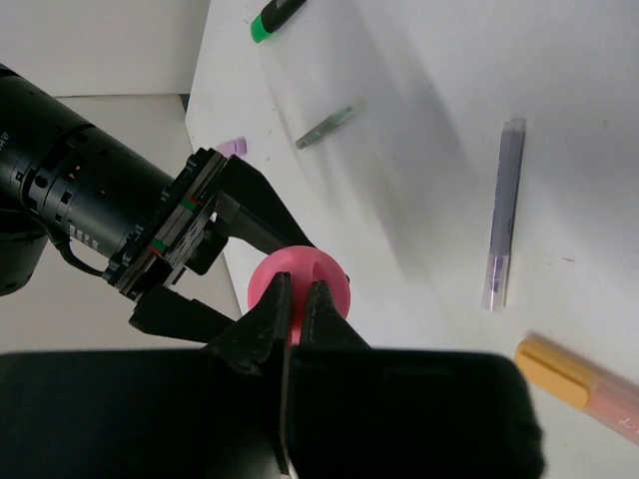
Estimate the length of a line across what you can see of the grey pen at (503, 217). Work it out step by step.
Actual span ≈ 12.2 cm
Edges: (493, 311), (515, 118)
Span in the image = √((515 − 493)² + (311 − 118)²) = 194 px
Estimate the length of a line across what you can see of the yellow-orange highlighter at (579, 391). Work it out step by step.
Actual span ≈ 2.4 cm
Edges: (572, 405), (594, 367)
Span in the image = √((594 − 572)² + (405 − 367)²) = 44 px
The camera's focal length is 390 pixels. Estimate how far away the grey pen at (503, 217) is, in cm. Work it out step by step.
Distance from the camera = focal length × actual span / span in the image = 390 × 12.2 / 194 = 24.5 cm
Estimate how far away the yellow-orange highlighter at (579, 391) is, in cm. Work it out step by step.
Distance from the camera = focal length × actual span / span in the image = 390 × 2.4 / 44 = 21.3 cm
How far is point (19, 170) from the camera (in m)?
0.183
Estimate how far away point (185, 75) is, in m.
0.798
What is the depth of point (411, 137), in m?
0.300
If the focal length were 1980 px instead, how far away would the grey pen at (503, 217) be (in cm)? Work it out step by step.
Distance from the camera = focal length × actual span / span in the image = 1980 × 12.2 / 194 = 124.5 cm
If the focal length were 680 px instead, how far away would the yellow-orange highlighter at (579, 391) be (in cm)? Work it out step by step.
Distance from the camera = focal length × actual span / span in the image = 680 × 2.4 / 44 = 37.1 cm
